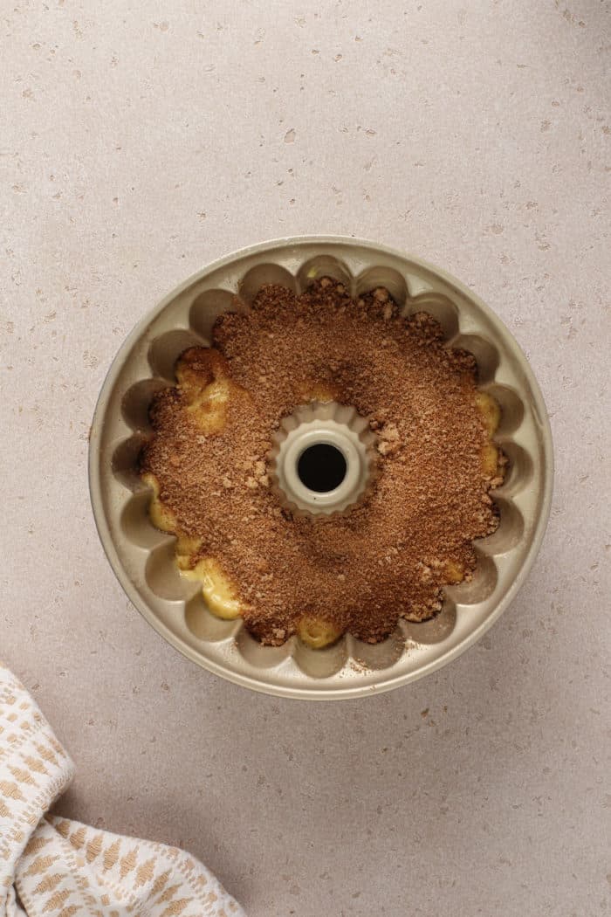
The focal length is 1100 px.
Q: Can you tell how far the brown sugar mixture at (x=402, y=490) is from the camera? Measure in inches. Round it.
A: 25 in
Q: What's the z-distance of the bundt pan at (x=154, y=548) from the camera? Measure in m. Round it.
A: 0.62 m
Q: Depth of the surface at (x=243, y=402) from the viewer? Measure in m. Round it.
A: 0.64 m
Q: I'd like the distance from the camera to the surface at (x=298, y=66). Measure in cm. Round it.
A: 78 cm
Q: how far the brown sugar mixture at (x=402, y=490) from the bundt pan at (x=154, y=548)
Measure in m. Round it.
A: 0.15 m
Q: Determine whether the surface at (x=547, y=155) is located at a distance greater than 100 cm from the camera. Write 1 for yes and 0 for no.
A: 0
